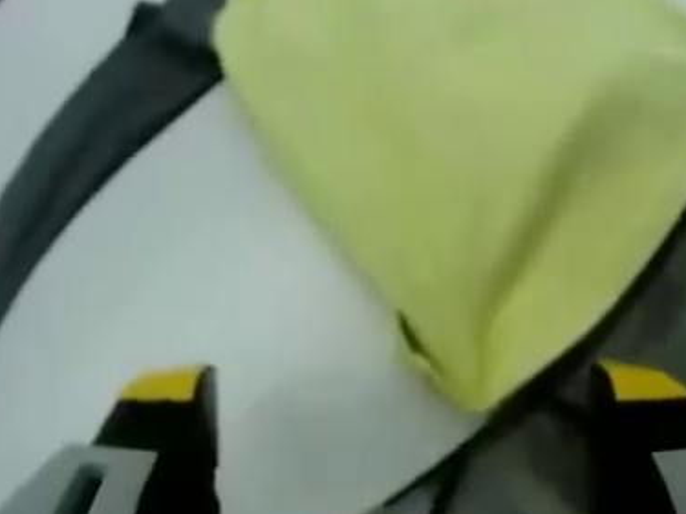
- distant one of the surface at (216, 152), the surface at (546, 246): the surface at (216, 152)
- 3D dist the surface at (132, 180) to the white table at (169, 273): 0.067 m
- camera depth of the white table at (169, 273): 0.172 m
- depth of the surface at (145, 116): 0.211 m
